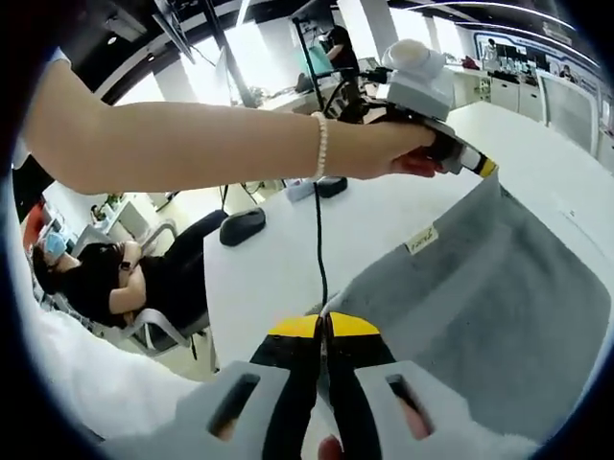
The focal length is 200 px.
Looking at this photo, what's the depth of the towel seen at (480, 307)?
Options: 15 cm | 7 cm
15 cm
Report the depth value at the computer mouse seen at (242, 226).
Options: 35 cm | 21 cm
35 cm
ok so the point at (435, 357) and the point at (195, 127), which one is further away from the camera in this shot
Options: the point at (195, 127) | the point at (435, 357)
the point at (435, 357)
